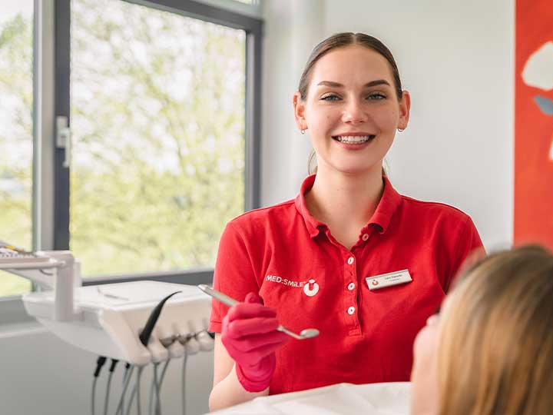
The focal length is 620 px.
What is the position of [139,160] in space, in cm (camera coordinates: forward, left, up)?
(259, 57, 20)

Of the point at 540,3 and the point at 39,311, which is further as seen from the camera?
the point at 540,3

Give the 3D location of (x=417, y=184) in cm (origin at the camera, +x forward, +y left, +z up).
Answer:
(257, -59, 10)

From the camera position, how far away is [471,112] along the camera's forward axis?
7.81ft

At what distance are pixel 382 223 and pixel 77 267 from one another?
1002mm

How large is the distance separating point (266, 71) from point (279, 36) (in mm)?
179

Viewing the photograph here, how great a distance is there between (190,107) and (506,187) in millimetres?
1393

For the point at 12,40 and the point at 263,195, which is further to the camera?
the point at 263,195

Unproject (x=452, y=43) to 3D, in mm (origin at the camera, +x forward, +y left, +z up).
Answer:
(2446, -698, 649)

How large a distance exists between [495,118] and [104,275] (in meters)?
1.61

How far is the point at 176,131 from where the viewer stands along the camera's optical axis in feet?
8.97

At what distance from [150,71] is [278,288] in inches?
65.9

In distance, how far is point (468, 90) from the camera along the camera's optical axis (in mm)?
2392

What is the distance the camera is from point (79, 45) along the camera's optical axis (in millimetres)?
2360

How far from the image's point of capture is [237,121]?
9.99ft

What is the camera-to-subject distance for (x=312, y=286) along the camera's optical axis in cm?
122

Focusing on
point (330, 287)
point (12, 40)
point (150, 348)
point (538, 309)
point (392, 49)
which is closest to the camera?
point (538, 309)

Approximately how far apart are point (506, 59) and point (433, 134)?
1.32ft

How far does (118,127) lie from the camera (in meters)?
2.51

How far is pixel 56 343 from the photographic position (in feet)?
6.47

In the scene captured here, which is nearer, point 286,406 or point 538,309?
point 538,309

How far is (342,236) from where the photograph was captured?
1296mm

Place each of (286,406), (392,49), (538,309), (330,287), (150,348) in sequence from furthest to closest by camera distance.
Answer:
(392,49), (150,348), (330,287), (286,406), (538,309)
